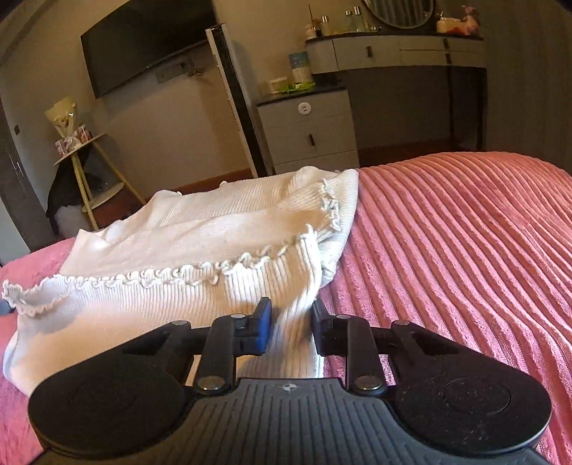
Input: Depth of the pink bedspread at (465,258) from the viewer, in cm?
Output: 17 cm from the camera.
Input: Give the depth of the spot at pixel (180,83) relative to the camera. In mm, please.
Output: That's 1333 mm.
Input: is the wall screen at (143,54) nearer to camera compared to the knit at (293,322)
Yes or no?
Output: no
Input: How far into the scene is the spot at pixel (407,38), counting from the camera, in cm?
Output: The camera is 79 cm from the spot at pixel (407,38).
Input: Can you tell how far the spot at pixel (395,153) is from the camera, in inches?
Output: I'd estimate 57 in.
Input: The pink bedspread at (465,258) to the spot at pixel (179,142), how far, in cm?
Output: I get 180 cm.
